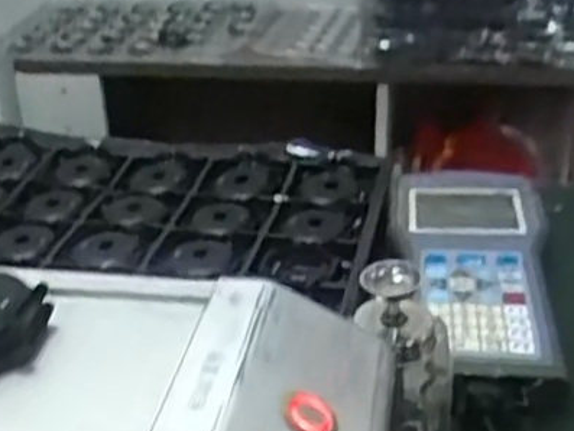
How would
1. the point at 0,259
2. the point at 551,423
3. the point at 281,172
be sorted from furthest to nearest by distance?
the point at 281,172, the point at 0,259, the point at 551,423

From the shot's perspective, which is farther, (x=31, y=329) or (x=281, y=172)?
(x=281, y=172)

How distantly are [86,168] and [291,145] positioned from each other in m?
0.170

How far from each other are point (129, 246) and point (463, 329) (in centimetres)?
24.9

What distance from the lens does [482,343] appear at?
20.25 inches

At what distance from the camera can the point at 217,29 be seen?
153.2cm

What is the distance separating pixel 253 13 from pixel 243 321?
1.312m

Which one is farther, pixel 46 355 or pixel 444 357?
pixel 444 357

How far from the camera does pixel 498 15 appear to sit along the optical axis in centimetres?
143.7

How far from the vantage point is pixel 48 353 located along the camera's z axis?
1.037ft

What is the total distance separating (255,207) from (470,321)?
0.214 meters

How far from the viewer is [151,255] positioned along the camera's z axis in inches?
24.93

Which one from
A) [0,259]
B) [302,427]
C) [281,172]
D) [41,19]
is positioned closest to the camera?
[302,427]

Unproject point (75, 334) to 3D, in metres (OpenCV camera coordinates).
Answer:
(-0.079, 0.045, 0.331)

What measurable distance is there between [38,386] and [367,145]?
54.80 inches

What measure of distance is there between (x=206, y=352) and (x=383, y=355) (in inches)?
2.85

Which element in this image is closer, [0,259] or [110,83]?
[0,259]

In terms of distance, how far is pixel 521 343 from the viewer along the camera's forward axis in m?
0.511

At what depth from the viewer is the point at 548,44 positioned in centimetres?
141.7

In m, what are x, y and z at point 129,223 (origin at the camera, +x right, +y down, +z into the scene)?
(-0.118, 0.006, 0.663)

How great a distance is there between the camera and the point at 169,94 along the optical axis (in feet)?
4.917

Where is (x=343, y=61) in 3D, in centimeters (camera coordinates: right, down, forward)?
(8.6, -23.6, 139.1)

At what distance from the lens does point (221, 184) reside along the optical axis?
707mm
